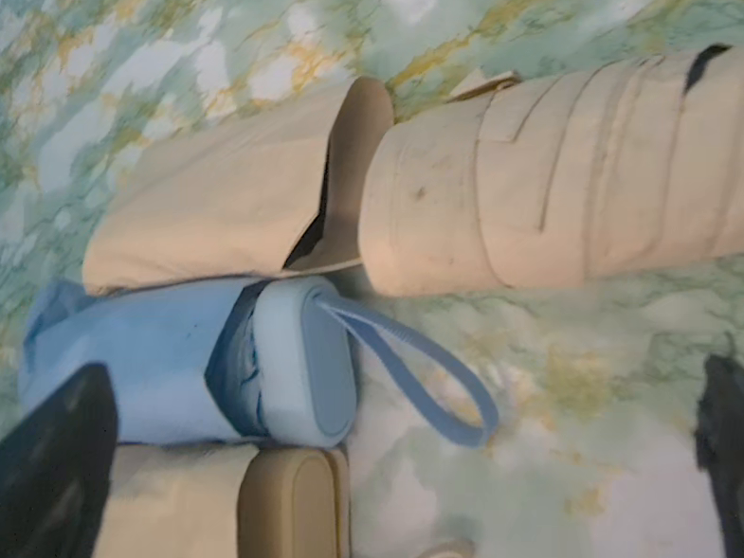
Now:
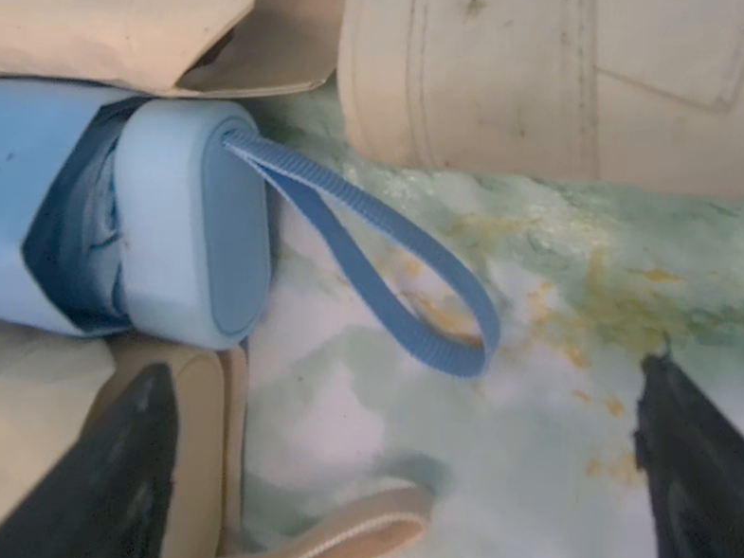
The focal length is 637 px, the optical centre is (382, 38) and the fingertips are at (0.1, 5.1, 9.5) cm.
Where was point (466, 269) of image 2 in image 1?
[471, 372]
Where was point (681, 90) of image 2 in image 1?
[519, 224]
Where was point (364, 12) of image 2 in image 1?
[370, 207]
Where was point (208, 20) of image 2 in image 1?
[295, 226]
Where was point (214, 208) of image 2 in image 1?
[311, 345]
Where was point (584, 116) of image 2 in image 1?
[478, 247]
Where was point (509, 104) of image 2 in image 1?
[442, 246]
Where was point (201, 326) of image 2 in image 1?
[309, 428]
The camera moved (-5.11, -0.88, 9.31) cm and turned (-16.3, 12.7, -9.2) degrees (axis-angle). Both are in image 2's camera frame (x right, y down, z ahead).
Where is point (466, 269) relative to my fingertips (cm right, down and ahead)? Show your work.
Match in image 1: (471, 372)
Lens distortion: small
Corrected for the turn = (471, 372) rotated by (16.3, -12.7, 9.2) degrees = (291, 165)
Parallax in x = 291 - 466 = -175 px
Pixels from centre = 291 - 382 = -91 px
Depth = (focal length · move right - pixels from centre · move ahead) / parallax = (637 · (-5.11) - (-91) · 9.31) / (-175) = (-3255.07 - (-847.21)) / (-175) = -2407.86 / (-175) = 13.8 cm
Right of the camera ≈ 1.8 cm
Down from the camera ≈ 4.7 cm
Offset = (right, down, depth) - fingertips = (1.8, 4.7, 13.8) - (0.1, 5.1, 9.5) = (1.7, -0.4, 4.3) cm
Between the fingers? no
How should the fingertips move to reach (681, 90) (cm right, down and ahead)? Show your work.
Match in image 1: (519, 224)
Lens distortion: small
Corrected for the turn = (519, 224) rotated by (16.3, -12.7, 9.2) degrees = (357, 43)
Parallax in x = 357 - 681 = -324 px
Pixels from centre = 357 - 382 = -25 px
Depth = (focal length · move right - pixels from centre · move ahead) / parallax = (637 · (-5.11) - (-25) · 9.31) / (-324) = (-3255.07 - (-232.75)) / (-324) = -3022.32 / (-324) = 9.3 cm
Right of the camera = (x - centre x) · depth / focal length = (681 - 382) · 9.3 / 637 = 4.4 cm
Down from the camera = (y - centre y) · depth / focal length = (90 - 38) · 9.3 / 637 = 0.8 cm
Offset = (right, down, depth) - fingertips = (4.4, 0.8, 9.3) - (0.1, 5.1, 9.5) = (4.3, -4.3, -0.2) cm
Between the fingers? no
